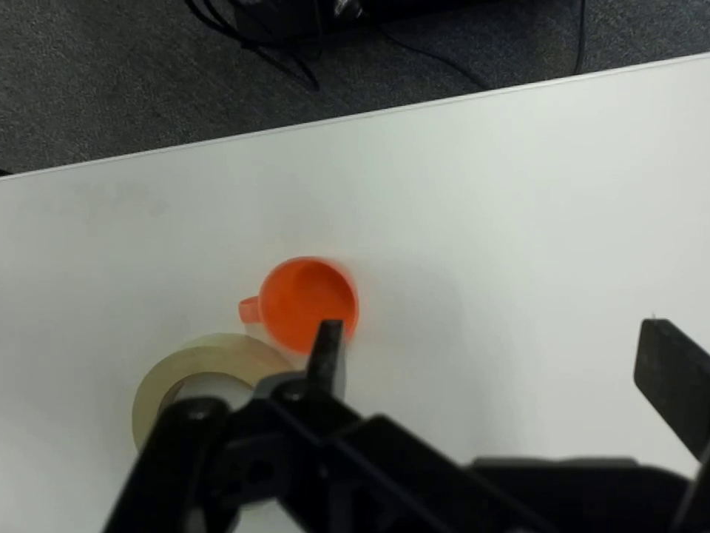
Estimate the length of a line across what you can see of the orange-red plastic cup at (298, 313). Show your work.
Real size ≈ 6.0 cm
Edge pixels: (279, 345), (332, 261)
Size in pixels = √((332 − 279)² + (345 − 261)²) = 99 px
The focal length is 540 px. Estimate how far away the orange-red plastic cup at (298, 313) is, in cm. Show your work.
Distance from the camera = focal length × real size ÷ size in pixels = 540 × 6.0 ÷ 99 = 32.7 cm
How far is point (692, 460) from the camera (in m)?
0.343
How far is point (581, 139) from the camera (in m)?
0.313
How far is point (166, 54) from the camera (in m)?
1.097
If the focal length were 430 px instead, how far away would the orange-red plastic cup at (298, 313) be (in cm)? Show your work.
Distance from the camera = focal length × real size ÷ size in pixels = 430 × 6.0 ÷ 99 = 26.1 cm
